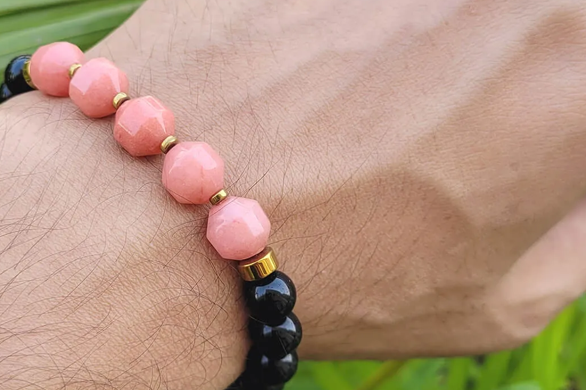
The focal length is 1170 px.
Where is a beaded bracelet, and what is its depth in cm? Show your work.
Location: (190, 187)
Edges: (62, 42), (298, 364)
Apparent size = √((298 - 62)² + (364 - 42)²) = 399 px
Physical size ≈ 6.6 cm
Depth = focal length × physical size / apparent size = 1170 × 6.6 / 399 = 19.4 cm
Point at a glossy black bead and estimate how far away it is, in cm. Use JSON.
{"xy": [270, 298], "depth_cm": 19.1}
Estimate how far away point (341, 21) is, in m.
0.214
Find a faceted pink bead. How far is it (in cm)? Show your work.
Location: (238, 228)
Edges: (207, 222), (268, 233)
Apparent size = √((268 - 207)² + (233 - 222)²) = 62 px
Physical size ≈ 1.0 cm
Depth = focal length × physical size / apparent size = 1170 × 1.0 / 62 = 18.9 cm
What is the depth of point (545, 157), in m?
0.203
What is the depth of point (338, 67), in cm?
21.0
